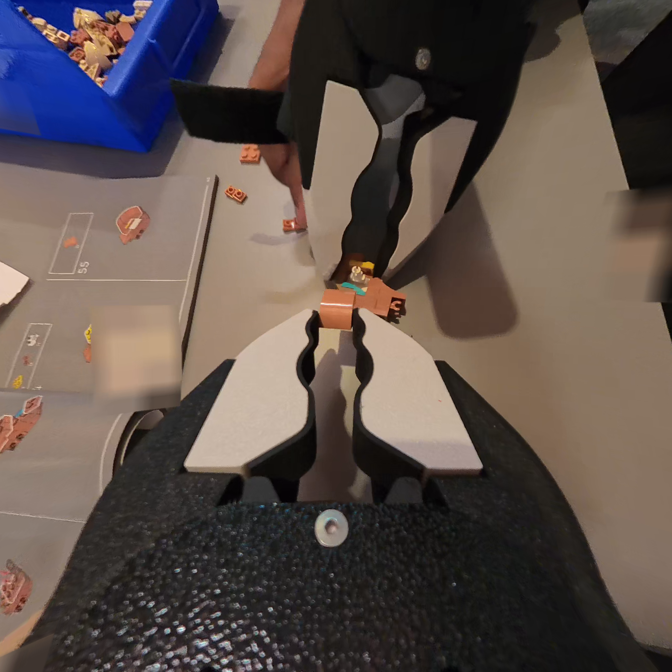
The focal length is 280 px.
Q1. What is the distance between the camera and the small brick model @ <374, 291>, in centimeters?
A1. 17.1 centimeters.

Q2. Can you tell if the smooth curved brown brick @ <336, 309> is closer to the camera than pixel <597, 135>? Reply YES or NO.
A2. YES

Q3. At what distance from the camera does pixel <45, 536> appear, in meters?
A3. I'd estimate 0.149 meters.

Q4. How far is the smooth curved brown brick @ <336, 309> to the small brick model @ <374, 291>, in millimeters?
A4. I get 46 millimeters.

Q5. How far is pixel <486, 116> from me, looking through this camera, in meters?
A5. 0.127 meters, roughly.

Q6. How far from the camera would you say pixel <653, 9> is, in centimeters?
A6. Estimated at 120.4 centimeters.

